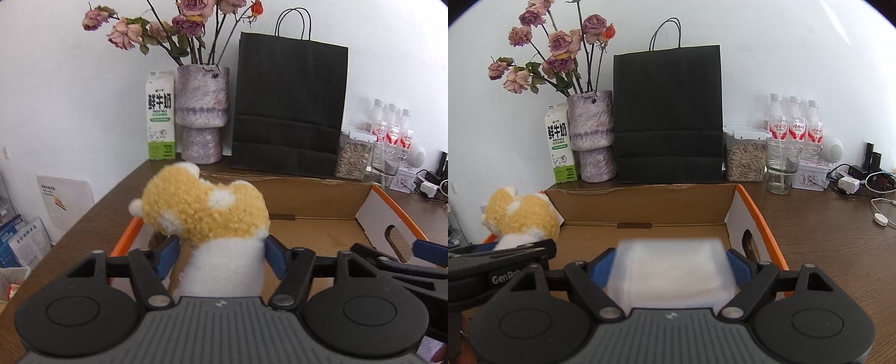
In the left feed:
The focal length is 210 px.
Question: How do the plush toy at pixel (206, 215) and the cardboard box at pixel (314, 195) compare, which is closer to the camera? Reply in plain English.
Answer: Depth-wise, of the plush toy at pixel (206, 215) and the cardboard box at pixel (314, 195), the nearer is the plush toy.

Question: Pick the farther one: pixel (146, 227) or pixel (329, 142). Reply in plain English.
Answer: Given pixel (146, 227) and pixel (329, 142), the farther one from the lens is pixel (329, 142).

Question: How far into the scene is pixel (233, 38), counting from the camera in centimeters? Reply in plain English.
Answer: The depth of pixel (233, 38) is 46 cm.

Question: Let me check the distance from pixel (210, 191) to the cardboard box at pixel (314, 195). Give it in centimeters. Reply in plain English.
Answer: Going straight from pixel (210, 191) to the cardboard box at pixel (314, 195) covers 23 cm.

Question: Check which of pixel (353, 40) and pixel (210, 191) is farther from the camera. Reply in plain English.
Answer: Of the pair pixel (353, 40) and pixel (210, 191), the one farther out is pixel (353, 40).

